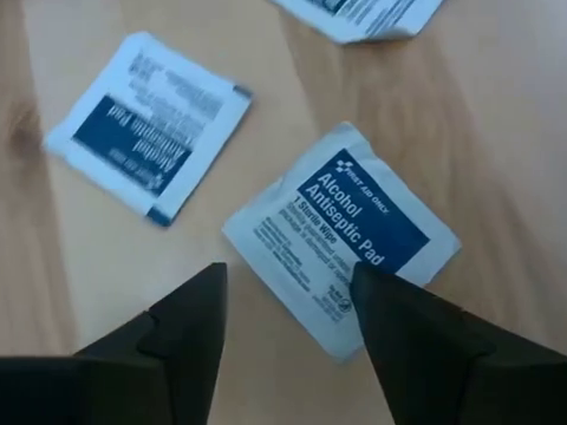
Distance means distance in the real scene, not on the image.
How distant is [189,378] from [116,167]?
62mm

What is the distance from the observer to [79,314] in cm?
9.8

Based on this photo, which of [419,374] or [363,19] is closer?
[419,374]

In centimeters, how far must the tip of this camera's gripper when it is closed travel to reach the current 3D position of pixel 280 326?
1.7

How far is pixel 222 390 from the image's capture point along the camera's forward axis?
9.4 centimetres

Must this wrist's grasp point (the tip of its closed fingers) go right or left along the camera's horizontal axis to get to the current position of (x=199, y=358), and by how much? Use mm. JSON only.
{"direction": "left", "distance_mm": 19}

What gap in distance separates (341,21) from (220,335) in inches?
3.46

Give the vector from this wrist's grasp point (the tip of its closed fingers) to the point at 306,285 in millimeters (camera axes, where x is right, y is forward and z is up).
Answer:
(3, -14, 2)

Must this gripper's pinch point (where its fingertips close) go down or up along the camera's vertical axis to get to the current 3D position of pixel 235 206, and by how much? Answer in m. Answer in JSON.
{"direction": "up", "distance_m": 0.022}

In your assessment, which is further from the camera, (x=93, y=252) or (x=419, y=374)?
(x=93, y=252)

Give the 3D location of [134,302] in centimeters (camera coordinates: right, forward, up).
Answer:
(-3.9, 9.7, -2.4)

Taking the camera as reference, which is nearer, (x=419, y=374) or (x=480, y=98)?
(x=419, y=374)

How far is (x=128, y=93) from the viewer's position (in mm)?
104

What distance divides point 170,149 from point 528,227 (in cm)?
9.3

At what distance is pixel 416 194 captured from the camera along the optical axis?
9.8 cm

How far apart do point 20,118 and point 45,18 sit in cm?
3.1

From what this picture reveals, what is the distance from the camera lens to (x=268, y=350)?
0.095 m

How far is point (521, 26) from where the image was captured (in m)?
0.103

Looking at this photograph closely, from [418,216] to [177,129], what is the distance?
67 mm

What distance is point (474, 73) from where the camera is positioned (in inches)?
4.00

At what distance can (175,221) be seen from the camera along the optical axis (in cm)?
10.0

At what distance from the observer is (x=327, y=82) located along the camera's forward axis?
0.103m

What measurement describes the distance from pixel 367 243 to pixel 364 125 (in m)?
0.031

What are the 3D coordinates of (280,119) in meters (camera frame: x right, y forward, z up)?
(-0.001, 0.102, 0.025)

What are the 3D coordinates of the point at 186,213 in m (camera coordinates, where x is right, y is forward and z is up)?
(-0.026, 0.100, 0.000)
